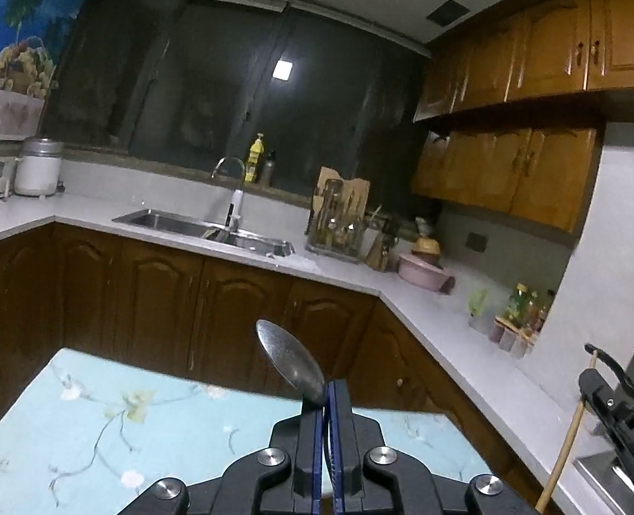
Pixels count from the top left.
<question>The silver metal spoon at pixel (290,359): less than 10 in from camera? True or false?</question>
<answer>true</answer>
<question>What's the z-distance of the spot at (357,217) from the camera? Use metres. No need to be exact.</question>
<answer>I'd estimate 1.66 m.</answer>
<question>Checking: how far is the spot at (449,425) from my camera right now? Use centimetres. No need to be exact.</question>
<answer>The spot at (449,425) sits about 53 cm away.</answer>
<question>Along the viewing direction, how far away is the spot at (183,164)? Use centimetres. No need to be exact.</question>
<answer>Depth: 175 cm.</answer>
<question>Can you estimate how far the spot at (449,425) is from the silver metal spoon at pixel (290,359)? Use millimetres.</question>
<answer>They're about 548 mm apart.</answer>
